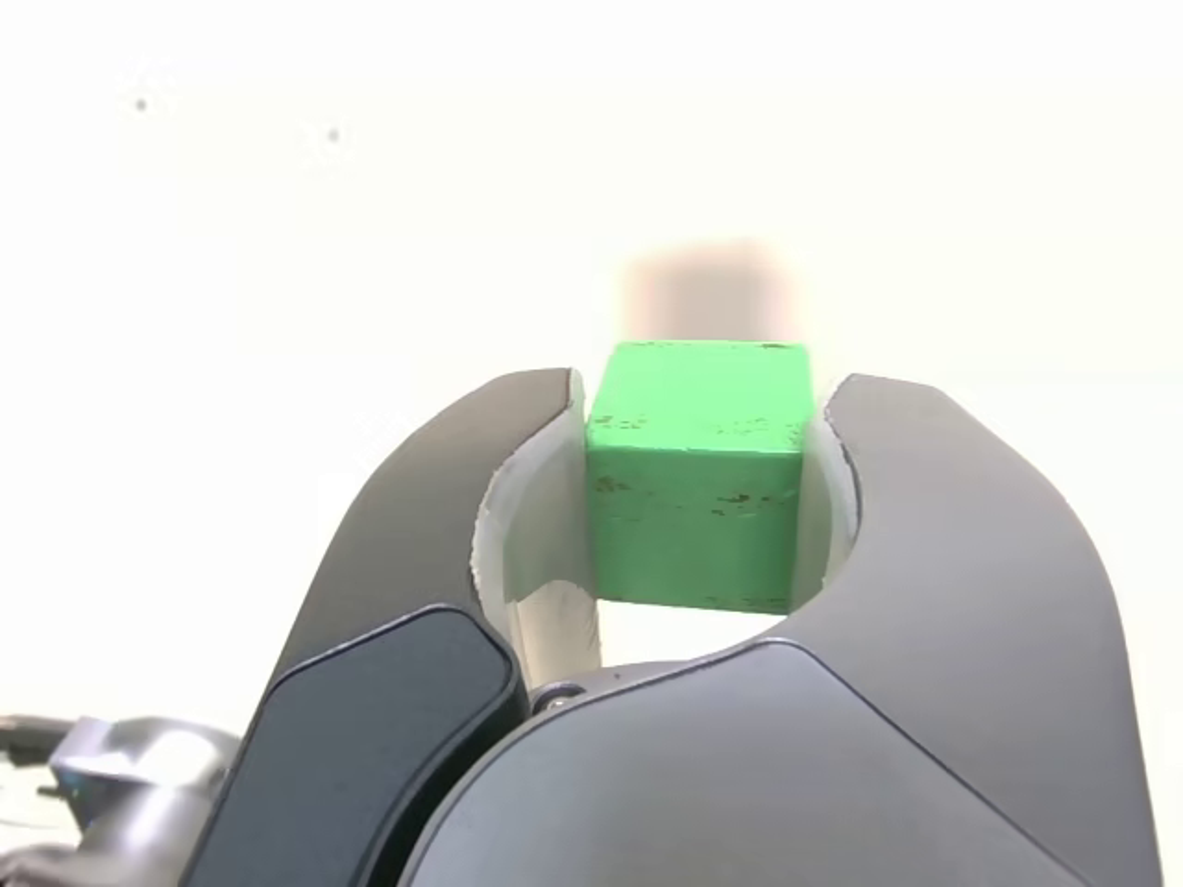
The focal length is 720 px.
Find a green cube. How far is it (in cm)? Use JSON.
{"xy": [697, 520], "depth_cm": 11.3}
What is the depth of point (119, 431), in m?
0.284
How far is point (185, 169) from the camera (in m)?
0.224
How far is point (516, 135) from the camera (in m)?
0.211
